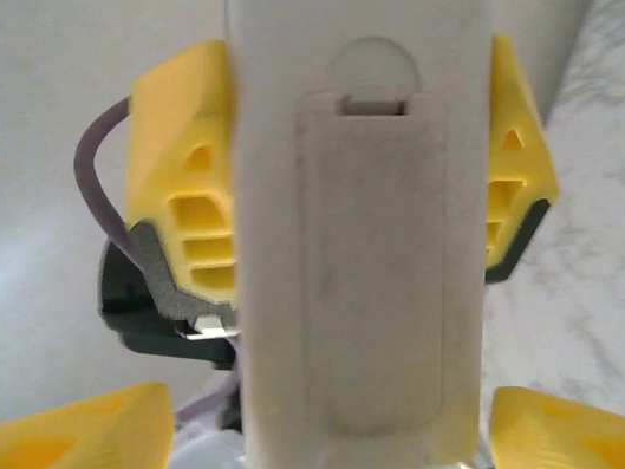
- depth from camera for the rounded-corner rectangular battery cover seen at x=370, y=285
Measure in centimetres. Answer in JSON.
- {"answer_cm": 8.2}
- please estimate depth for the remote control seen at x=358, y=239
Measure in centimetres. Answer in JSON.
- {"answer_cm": 8.0}
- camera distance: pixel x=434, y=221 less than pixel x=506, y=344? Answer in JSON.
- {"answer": true}
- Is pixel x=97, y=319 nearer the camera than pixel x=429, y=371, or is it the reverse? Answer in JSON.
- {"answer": "pixel x=429, y=371"}
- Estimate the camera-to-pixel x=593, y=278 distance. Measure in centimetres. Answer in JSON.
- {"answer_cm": 49.2}
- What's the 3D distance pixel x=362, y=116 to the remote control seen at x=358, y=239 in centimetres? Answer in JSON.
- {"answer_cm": 2.1}
